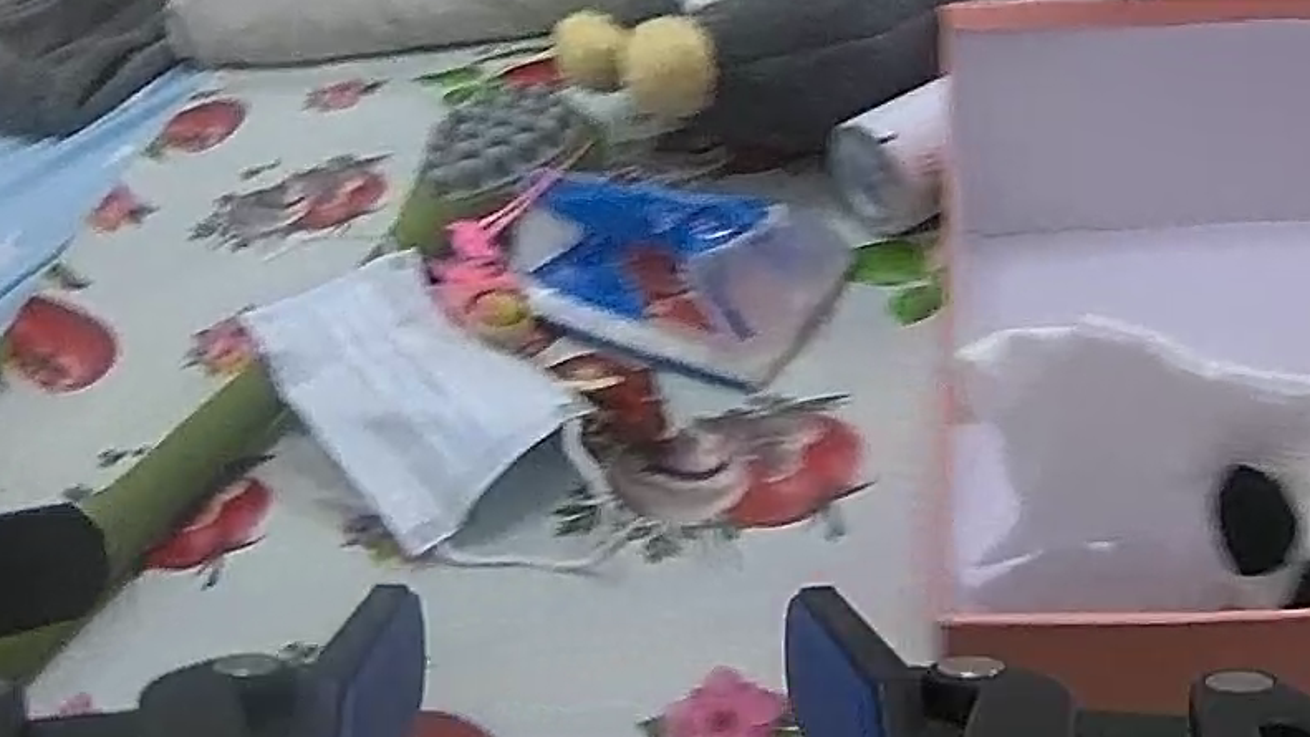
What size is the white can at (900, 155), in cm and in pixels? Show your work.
True size ≈ 5.7 cm
Edges: (878, 108), (929, 218)
Apparent size = √((929 − 878)² + (218 − 108)²) = 121 px
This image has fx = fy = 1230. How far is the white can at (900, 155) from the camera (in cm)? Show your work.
Depth = focal length × true size / apparent size = 1230 × 5.7 / 121 = 57.9 cm
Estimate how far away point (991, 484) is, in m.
0.432
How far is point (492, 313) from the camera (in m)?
0.521
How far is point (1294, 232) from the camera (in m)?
0.506
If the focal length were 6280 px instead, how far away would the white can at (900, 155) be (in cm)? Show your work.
Depth = focal length × true size / apparent size = 6280 × 5.7 / 121 = 295.8 cm
